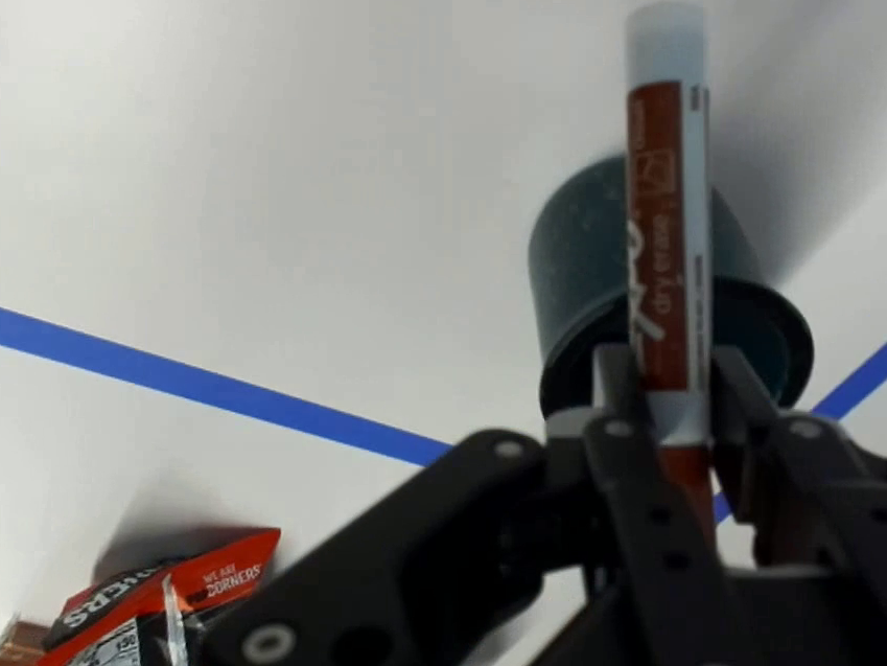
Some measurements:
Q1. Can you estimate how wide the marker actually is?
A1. The marker: about 1.7cm.

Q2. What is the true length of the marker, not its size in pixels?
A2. Best guess, 9.4cm.

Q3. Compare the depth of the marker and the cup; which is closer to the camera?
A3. The marker is closer to the camera.

